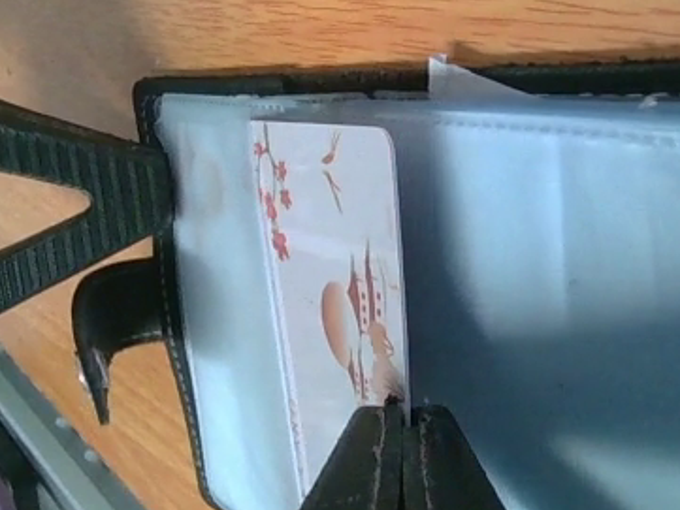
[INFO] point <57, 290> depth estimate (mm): 254
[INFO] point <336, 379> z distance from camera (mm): 109
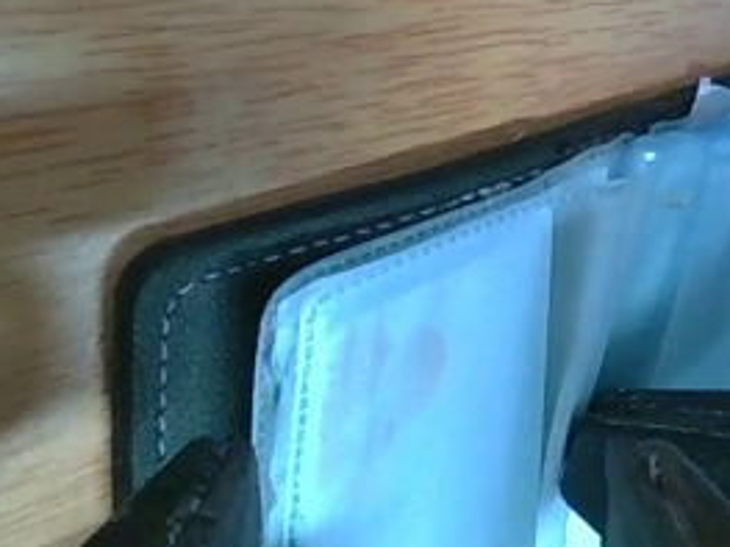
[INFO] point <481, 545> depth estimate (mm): 155
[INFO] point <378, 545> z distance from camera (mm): 137
